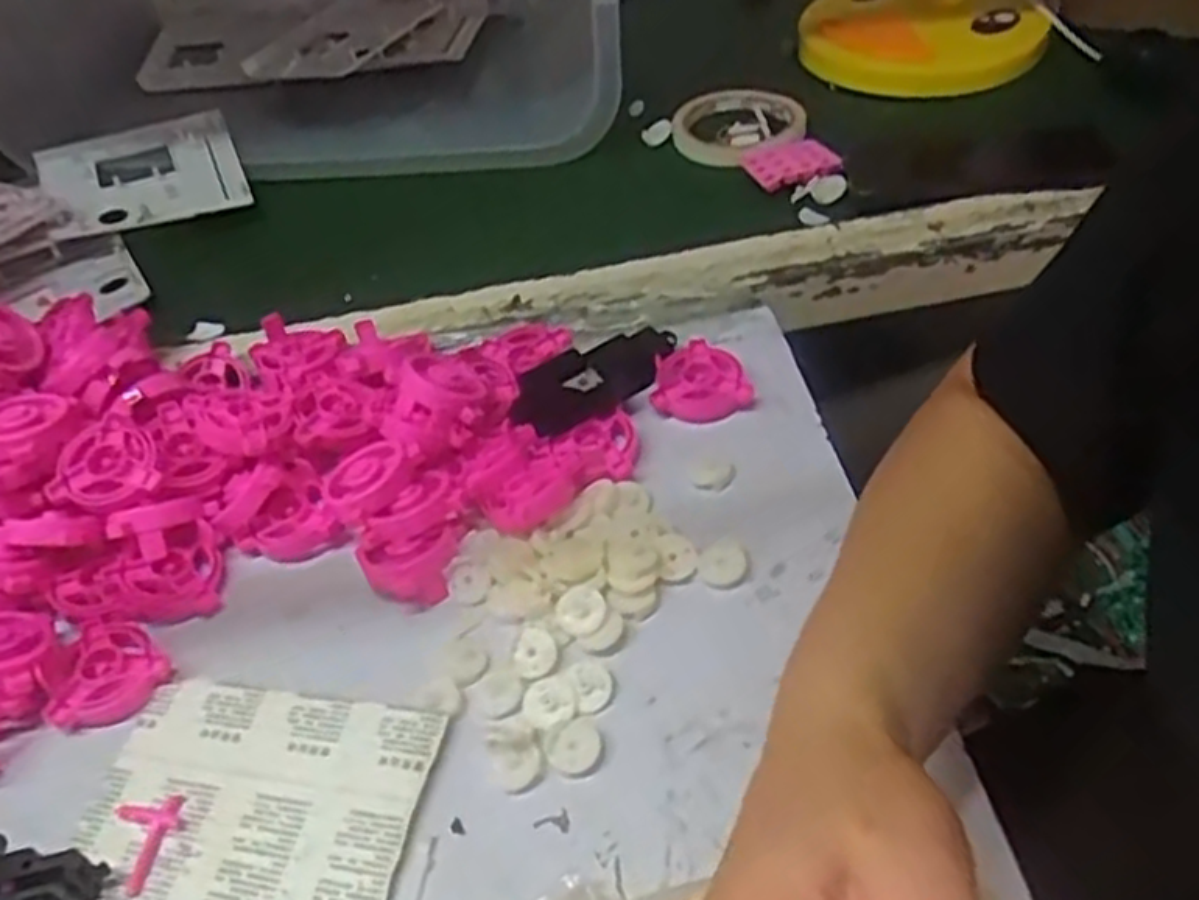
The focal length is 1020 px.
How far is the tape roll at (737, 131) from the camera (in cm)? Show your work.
Edge pixels: (671, 128), (806, 128)
True size ≈ 10.3 cm
Size in the image = 806 - 671 = 135 px
Distance from the camera = focal length × true size / size in the image = 1020 × 10.3 / 135 = 77.8 cm
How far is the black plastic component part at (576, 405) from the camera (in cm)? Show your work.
Edge pixels: (509, 415), (676, 344)
True size ≈ 10.0 cm
Size in the image = √((676 - 509)² + (415 - 344)²) = 181 px
Distance from the camera = focal length × true size / size in the image = 1020 × 10.0 / 181 = 56.4 cm
